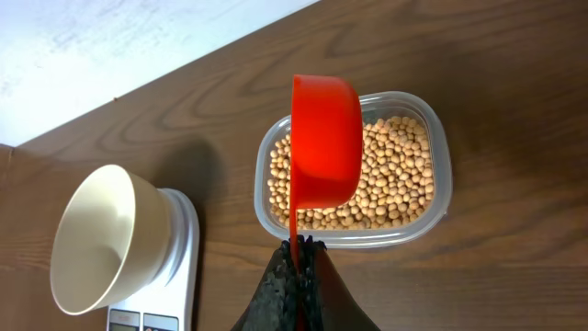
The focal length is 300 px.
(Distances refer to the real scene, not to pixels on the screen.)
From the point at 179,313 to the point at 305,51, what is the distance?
14.19 inches

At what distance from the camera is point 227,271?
35.2cm

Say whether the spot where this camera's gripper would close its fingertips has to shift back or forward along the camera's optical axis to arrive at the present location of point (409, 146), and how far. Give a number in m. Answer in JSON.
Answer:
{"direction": "forward", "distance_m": 0.144}

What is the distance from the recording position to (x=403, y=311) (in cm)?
24.9

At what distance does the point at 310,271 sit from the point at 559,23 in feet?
1.080

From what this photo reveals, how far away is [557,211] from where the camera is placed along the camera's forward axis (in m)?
0.218

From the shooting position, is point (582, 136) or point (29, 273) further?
point (29, 273)

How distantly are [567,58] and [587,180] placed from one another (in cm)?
10.6

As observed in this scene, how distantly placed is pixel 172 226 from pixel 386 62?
1.033 feet

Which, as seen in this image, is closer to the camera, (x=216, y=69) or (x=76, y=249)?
(x=76, y=249)

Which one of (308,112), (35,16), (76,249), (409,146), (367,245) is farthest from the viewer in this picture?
(35,16)

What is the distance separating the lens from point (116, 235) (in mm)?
413

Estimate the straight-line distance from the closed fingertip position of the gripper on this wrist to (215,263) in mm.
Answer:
299

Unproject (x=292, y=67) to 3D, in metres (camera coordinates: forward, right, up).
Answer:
(0.402, 0.002, 0.130)

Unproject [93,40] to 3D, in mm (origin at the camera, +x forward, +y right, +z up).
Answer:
(483, -324, 202)

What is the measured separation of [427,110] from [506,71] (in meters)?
0.114

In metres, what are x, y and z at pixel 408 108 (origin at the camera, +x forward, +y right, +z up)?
(0.235, 0.093, 0.044)

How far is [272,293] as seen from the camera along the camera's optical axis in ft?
0.230

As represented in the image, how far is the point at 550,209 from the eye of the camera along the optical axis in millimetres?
221

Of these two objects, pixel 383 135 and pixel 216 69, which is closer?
pixel 383 135

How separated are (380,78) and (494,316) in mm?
240

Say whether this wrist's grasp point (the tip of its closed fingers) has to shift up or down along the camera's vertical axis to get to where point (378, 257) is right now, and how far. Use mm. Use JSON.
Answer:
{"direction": "down", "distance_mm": 51}

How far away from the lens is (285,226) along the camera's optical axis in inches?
10.21

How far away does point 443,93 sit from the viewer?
11.36 inches

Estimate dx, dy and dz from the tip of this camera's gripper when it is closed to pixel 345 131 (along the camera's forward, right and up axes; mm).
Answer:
(1, 18, 45)

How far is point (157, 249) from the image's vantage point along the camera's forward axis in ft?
1.092

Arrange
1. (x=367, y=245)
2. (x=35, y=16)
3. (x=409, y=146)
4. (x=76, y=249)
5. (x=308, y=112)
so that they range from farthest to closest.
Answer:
(x=35, y=16)
(x=76, y=249)
(x=409, y=146)
(x=367, y=245)
(x=308, y=112)
